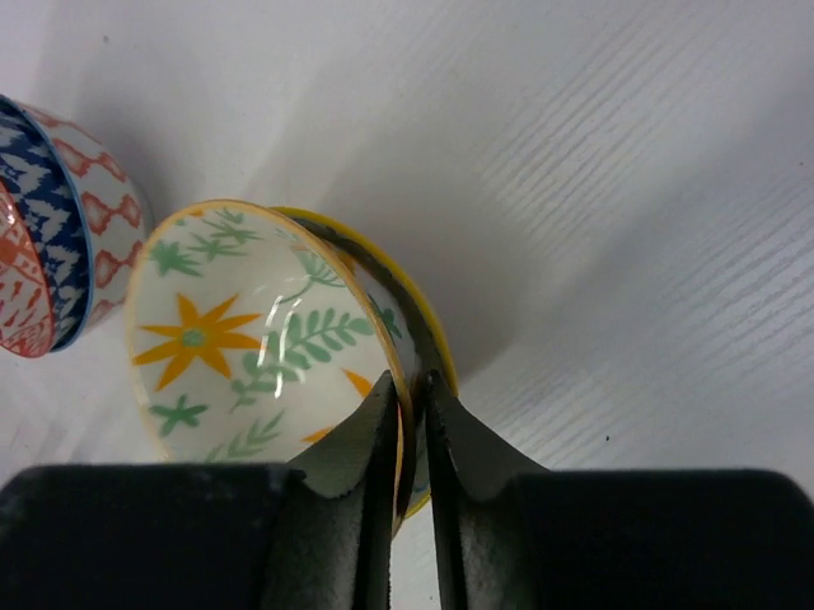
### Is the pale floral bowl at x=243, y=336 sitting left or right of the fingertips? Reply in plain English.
From the hand's current position, the pale floral bowl at x=243, y=336 is to the left.

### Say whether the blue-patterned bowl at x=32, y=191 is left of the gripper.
yes

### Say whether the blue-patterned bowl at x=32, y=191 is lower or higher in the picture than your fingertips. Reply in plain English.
The blue-patterned bowl at x=32, y=191 is higher in the picture.

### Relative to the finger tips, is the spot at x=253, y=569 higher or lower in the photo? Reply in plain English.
The spot at x=253, y=569 is lower in the photo.

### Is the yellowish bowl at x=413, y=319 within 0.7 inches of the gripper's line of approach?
yes

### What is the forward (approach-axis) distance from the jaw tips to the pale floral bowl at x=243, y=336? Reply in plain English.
The forward offset of the pale floral bowl at x=243, y=336 from the gripper's fingertips along the gripper's pointing direction is 41 millimetres.

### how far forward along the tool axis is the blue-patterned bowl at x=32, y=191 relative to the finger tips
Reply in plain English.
The forward offset of the blue-patterned bowl at x=32, y=191 from the gripper's fingertips along the gripper's pointing direction is 70 millimetres.

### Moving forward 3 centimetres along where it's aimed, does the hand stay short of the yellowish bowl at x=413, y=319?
no

